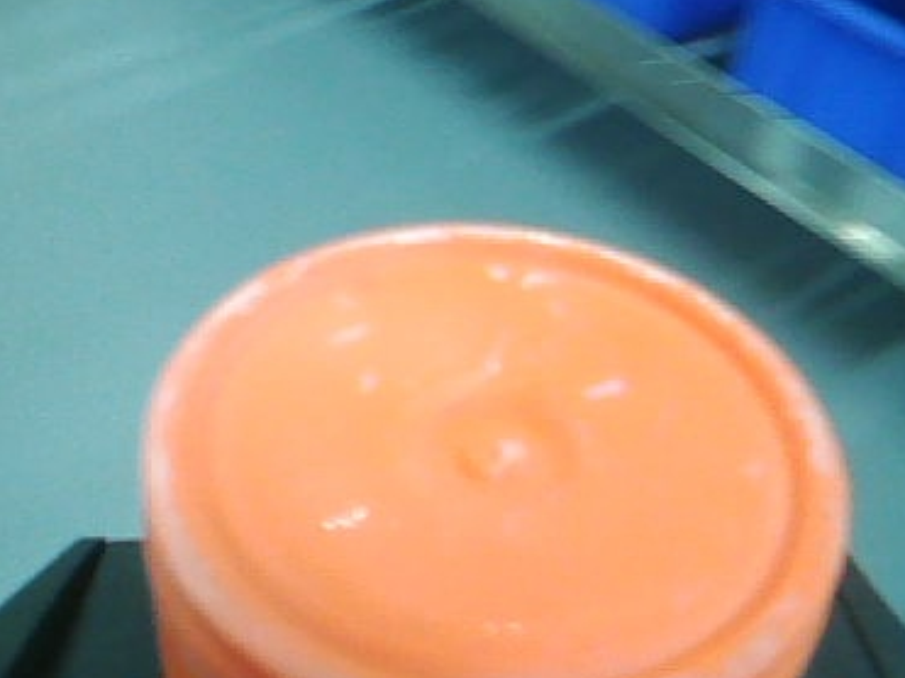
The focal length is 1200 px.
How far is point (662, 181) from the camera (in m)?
1.876
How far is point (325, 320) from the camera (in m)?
0.101
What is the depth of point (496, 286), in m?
0.104
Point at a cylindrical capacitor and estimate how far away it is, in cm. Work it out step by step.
Location: (493, 467)
Endpoints: (150, 565), (842, 565)
Size in pixels = 842 - 150 = 692 px
Actual size ≈ 4.9 cm
Depth = focal length · actual size / size in pixels = 1200 · 4.9 / 692 = 8.5 cm
